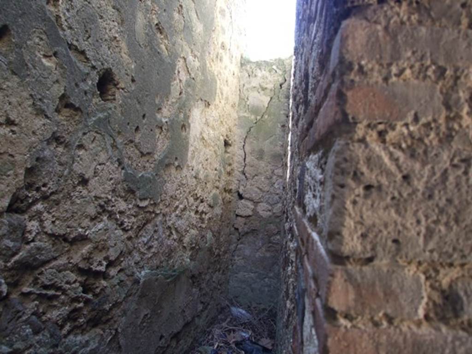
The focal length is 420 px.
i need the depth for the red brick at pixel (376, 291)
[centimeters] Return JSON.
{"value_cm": 73.9}
